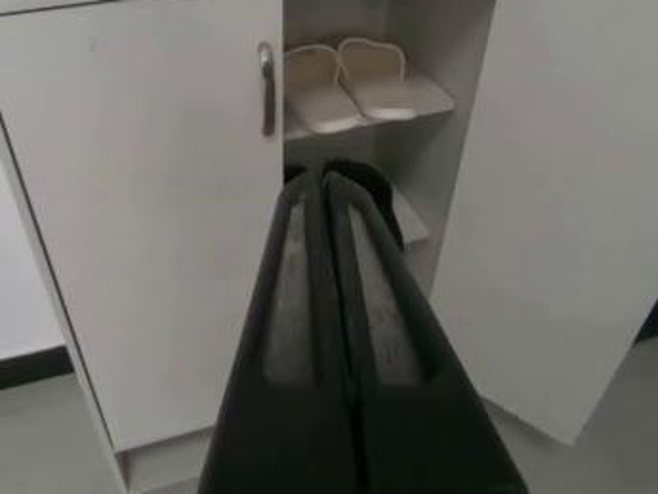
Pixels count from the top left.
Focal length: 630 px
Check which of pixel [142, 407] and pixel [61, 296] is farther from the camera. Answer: pixel [142, 407]
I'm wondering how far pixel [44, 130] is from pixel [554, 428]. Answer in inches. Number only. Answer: 31.4
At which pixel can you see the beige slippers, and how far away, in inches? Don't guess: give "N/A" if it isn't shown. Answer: [363, 79], 29.7 inches
